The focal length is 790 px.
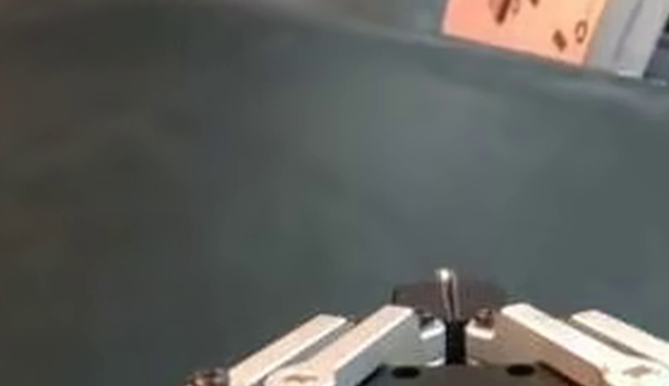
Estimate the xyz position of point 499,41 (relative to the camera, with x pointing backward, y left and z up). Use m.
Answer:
(-1.557, -0.337, 0.307)

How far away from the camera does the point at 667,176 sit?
0.413 metres

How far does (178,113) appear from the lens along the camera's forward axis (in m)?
0.370

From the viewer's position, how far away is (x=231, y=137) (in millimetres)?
365

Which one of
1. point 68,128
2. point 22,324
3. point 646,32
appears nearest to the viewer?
point 22,324

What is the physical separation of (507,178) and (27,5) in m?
0.257

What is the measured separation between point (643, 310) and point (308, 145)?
0.550 ft

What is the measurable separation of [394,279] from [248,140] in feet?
0.318

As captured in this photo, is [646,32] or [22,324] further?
[646,32]

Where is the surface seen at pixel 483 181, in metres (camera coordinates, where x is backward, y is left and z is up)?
(-0.380, -0.073, 0.006)

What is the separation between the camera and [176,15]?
0.428m

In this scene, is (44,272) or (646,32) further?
(646,32)

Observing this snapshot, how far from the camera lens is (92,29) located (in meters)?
0.403

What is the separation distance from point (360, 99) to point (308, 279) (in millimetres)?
126

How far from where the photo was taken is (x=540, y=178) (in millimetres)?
390

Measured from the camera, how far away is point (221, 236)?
1.055ft

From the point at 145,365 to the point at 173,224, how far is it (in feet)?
0.212

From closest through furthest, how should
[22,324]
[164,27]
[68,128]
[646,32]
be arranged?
[22,324], [68,128], [164,27], [646,32]

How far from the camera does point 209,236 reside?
0.320 meters

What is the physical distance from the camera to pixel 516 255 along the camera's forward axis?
1.137 feet

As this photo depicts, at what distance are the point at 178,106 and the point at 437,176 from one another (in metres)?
0.125

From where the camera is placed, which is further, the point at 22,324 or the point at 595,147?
the point at 595,147

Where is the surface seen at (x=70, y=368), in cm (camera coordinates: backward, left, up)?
(-26.8, 8.3, -5.5)
